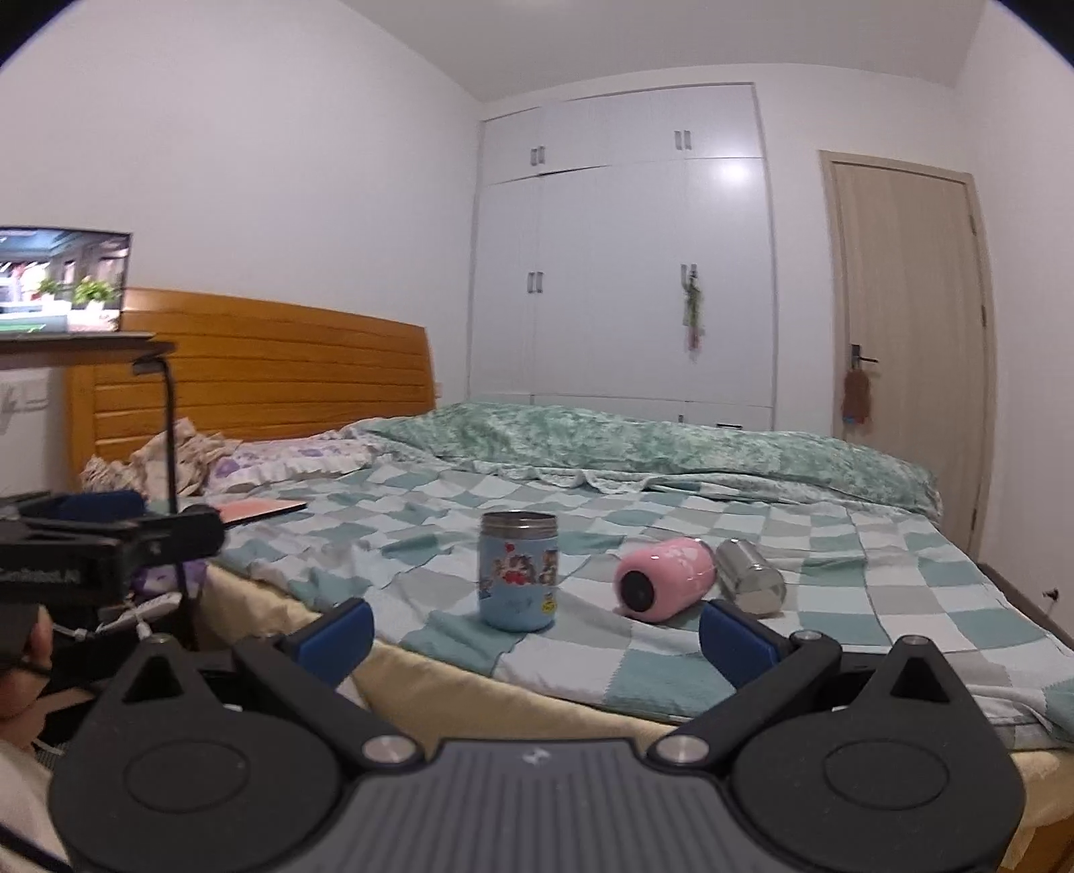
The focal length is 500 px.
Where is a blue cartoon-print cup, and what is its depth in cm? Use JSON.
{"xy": [520, 553], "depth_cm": 47.4}
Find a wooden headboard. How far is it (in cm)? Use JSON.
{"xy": [255, 368], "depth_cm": 153.8}
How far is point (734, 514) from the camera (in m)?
1.021
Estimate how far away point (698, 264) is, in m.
2.255
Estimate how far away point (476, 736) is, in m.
0.376
